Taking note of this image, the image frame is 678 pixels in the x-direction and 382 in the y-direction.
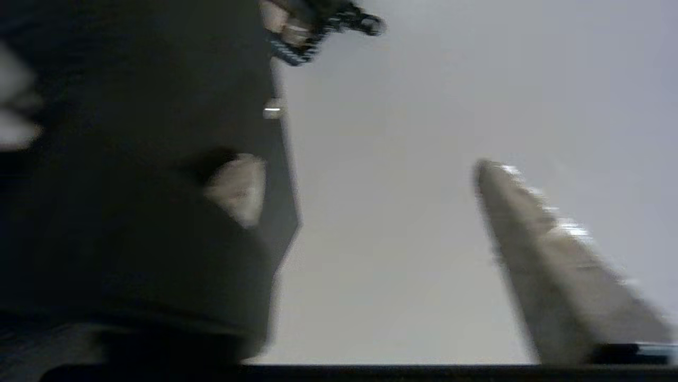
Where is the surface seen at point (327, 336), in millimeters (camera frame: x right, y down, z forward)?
(-13, 156, 369)

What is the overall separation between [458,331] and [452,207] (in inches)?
4.92

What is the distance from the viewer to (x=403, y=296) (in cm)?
33.6

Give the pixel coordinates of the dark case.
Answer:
(132, 211)

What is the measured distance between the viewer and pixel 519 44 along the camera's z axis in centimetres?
26.2

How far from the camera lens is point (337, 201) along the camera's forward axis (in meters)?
0.332

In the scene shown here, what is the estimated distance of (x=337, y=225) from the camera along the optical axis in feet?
1.107

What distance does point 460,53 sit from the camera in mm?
274

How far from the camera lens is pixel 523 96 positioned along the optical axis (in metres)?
0.270

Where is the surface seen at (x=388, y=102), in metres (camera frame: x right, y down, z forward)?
(0.043, -0.078, 0.299)

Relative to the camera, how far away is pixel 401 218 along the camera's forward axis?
1.048 feet

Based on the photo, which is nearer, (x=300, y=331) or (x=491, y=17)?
(x=491, y=17)

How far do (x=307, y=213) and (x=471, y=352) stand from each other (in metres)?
0.210

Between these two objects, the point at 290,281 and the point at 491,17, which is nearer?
the point at 491,17

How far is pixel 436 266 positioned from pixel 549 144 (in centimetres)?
14.2

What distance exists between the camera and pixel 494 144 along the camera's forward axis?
28.3 centimetres

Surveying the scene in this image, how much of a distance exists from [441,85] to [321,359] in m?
0.310
